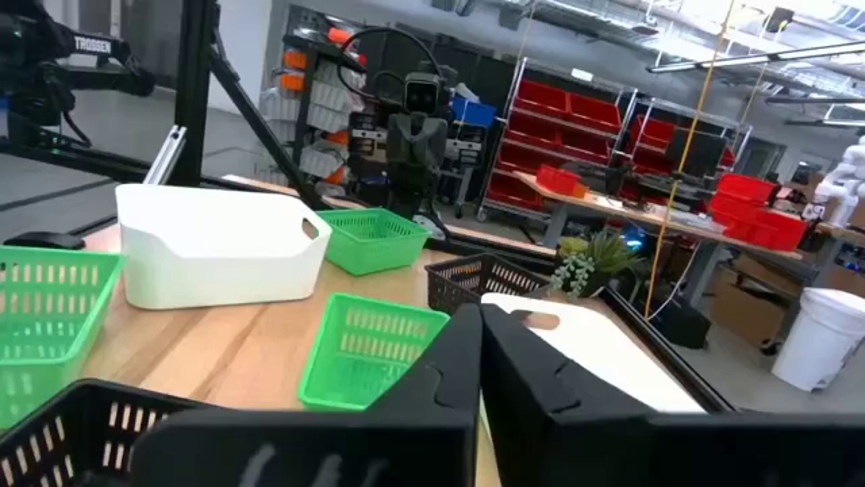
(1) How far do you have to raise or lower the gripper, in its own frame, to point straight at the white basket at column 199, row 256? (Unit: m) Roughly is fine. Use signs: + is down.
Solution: 0.09
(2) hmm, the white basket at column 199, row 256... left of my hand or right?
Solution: left
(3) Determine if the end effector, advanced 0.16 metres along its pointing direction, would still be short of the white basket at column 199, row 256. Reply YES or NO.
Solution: YES
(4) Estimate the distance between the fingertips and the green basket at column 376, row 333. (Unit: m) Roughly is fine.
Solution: 0.30
